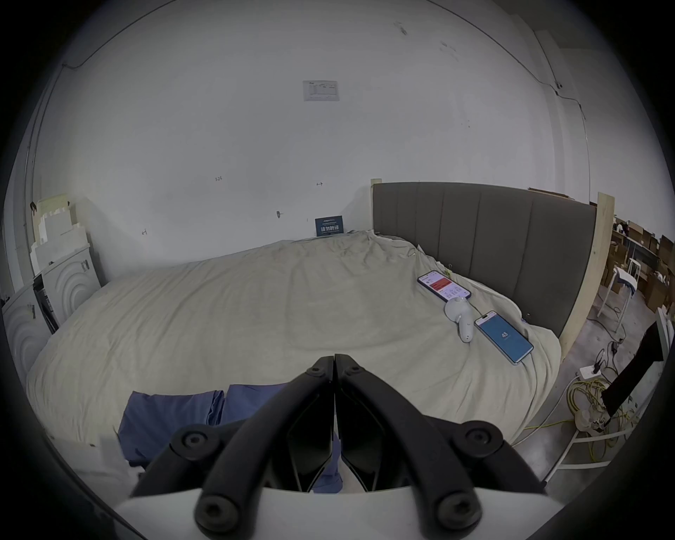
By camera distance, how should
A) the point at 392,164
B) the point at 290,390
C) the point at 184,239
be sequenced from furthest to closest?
the point at 392,164
the point at 184,239
the point at 290,390

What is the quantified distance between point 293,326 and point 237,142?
1.115 meters

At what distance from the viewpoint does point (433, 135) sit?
1189mm

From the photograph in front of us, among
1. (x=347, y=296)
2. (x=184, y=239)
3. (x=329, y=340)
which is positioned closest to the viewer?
(x=329, y=340)

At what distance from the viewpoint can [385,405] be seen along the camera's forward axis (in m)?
0.058

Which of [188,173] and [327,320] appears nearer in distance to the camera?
[327,320]

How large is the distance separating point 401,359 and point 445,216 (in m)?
0.485

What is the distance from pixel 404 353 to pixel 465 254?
0.373 metres

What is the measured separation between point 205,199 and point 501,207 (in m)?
1.382

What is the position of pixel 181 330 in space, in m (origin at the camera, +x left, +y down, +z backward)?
(0.430, 0.165, -0.427)

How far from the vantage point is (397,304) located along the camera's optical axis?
493 millimetres

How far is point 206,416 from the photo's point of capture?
213mm

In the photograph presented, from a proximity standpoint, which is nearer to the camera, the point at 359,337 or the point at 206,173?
the point at 359,337

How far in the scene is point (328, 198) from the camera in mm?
1200

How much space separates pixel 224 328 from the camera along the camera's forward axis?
445mm

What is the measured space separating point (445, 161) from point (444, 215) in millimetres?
1108

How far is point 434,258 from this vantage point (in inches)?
25.32

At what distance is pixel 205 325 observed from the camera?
17.78 inches

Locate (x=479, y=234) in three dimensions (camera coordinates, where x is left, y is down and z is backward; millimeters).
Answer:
(-392, -100, -458)

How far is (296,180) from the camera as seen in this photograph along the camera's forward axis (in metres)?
1.109

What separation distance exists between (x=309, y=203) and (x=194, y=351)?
1025mm

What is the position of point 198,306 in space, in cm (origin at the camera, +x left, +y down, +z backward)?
(44.8, 11.5, -53.7)

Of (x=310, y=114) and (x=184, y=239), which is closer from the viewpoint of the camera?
(x=310, y=114)
